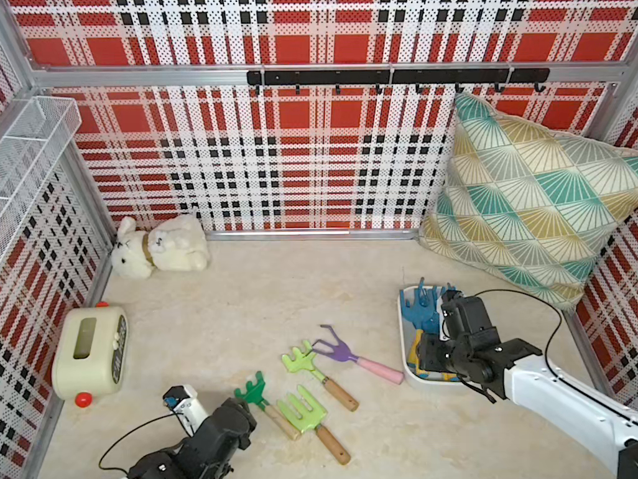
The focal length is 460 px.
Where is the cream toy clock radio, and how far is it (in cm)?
(90, 349), 90.0 cm
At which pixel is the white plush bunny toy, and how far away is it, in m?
(180, 242), 1.067 m
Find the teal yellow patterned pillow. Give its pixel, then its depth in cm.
(525, 206), 93.6 cm
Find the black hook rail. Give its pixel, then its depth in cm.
(498, 76), 90.9 cm
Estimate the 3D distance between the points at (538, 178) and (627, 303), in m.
0.33
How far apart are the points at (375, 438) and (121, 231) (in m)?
0.78
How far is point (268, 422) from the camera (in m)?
0.91
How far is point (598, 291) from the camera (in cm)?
104.9
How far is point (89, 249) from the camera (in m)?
1.20
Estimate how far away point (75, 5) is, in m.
0.83
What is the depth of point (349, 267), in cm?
118.4
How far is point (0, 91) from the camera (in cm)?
85.4
